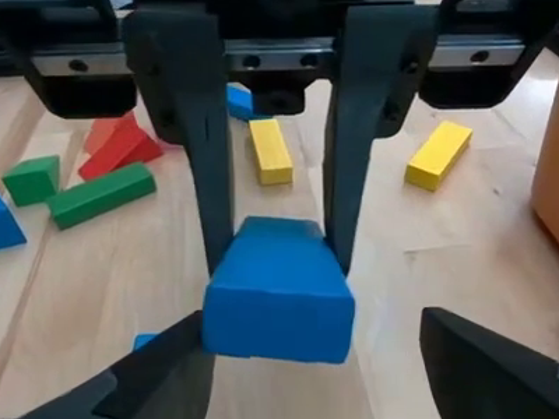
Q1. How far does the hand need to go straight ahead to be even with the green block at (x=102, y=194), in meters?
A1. 0.214 m

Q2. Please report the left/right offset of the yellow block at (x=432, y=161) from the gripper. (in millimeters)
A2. right 105 mm

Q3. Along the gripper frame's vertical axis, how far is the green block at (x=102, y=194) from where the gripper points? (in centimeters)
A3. down 2.1 cm

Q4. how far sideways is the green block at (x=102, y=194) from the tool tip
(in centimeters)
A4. left 13.2 cm

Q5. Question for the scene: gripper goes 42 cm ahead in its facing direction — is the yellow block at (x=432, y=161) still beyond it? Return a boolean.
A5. false

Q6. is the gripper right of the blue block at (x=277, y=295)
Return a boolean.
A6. true

